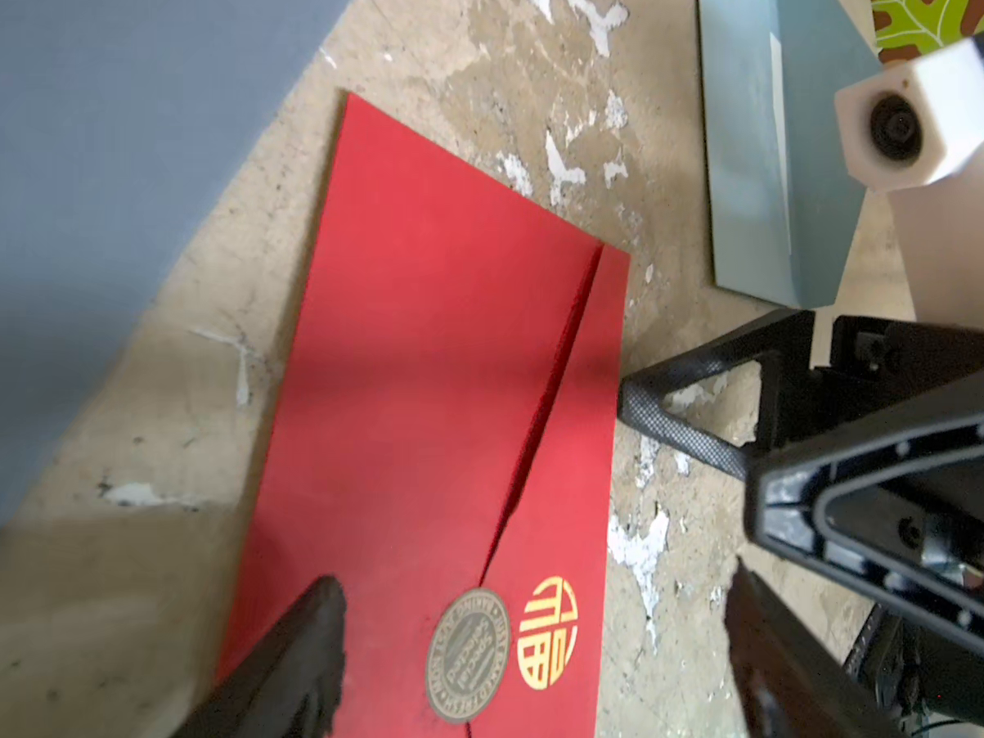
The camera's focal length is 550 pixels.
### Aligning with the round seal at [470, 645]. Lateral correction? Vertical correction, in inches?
left by 0.7 / down by 1.6

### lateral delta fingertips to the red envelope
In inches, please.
left by 1.0

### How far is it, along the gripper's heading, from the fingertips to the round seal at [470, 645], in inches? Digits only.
0.8

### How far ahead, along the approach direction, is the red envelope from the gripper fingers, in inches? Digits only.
1.7

